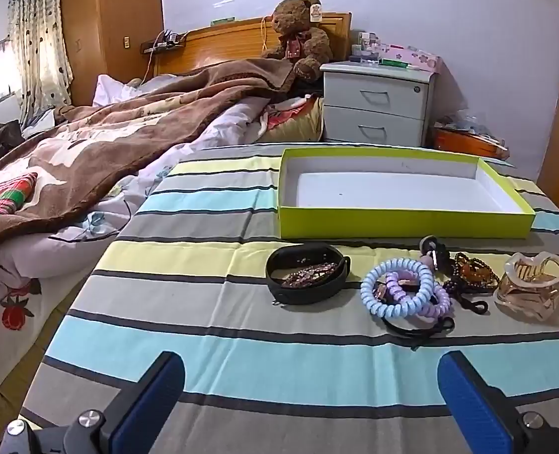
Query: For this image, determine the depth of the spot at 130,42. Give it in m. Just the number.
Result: 1.713
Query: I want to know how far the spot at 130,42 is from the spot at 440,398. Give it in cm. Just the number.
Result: 243.9
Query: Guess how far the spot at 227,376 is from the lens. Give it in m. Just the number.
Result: 0.172
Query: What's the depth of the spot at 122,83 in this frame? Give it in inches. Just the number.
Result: 66.5
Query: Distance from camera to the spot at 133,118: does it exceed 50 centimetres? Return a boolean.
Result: true
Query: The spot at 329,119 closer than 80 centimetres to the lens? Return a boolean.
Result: false
